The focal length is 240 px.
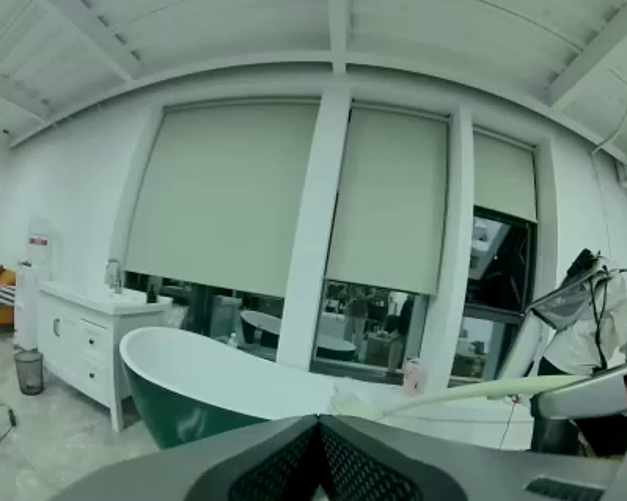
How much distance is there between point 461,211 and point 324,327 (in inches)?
50.23

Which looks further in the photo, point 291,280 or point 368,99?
point 368,99

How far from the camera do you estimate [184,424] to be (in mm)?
702

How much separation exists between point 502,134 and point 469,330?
1.671 meters

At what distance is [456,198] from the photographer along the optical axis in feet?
4.842

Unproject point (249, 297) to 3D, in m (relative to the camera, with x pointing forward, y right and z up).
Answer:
(1.895, -0.534, -0.379)

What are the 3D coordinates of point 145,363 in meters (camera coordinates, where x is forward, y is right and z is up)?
(0.982, -0.871, -0.541)

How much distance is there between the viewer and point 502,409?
3.656ft

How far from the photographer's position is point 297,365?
1.349 metres

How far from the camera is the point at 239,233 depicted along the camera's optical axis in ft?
5.598

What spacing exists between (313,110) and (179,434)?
2.228 m

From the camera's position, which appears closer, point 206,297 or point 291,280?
point 291,280

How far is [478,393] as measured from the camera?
0.180 metres

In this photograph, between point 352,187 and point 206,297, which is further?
point 206,297

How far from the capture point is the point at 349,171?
171.1cm

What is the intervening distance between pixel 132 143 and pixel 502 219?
3179 mm

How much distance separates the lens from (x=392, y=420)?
3.869ft

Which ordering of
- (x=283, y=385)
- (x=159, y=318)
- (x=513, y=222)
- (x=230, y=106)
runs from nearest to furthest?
(x=283, y=385)
(x=159, y=318)
(x=513, y=222)
(x=230, y=106)

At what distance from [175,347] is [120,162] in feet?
5.808

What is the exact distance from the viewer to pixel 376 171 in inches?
66.58

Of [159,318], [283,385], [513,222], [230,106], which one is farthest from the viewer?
[230,106]

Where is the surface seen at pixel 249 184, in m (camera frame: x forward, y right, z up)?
(1.772, -0.480, 0.502)

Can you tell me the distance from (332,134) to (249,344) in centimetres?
173.1
